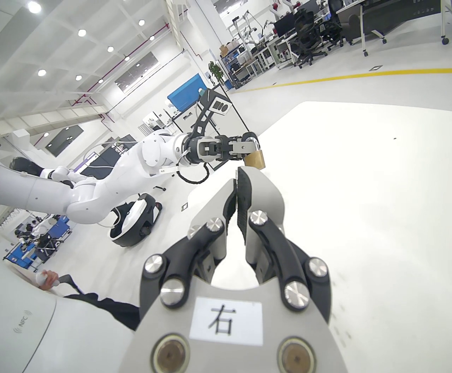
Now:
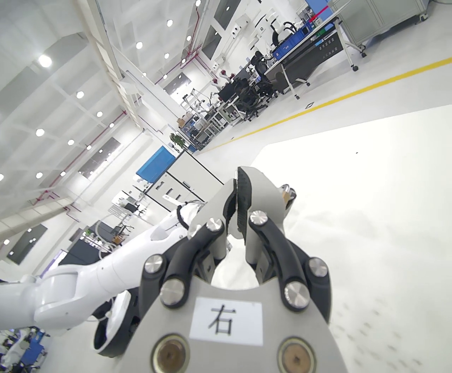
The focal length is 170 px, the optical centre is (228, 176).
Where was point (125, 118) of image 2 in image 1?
[167, 32]
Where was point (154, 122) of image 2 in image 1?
[196, 44]
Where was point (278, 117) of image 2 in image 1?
[335, 71]
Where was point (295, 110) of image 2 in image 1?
[357, 69]
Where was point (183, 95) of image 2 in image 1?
[233, 17]
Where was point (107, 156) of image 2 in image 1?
[143, 72]
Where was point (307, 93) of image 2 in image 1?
[378, 52]
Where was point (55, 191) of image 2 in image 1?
[92, 97]
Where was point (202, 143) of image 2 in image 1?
[241, 81]
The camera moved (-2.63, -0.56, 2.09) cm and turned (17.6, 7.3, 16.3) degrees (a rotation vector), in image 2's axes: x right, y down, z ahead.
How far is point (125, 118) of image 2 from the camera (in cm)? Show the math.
Match in image 1: (167, 32)
Lens distortion: too large to triangulate
Depth by eye ≈ 591.9 cm
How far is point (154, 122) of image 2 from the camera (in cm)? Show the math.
Match in image 1: (196, 44)
Lens distortion: too large to triangulate
Depth by eye ≈ 600.9 cm
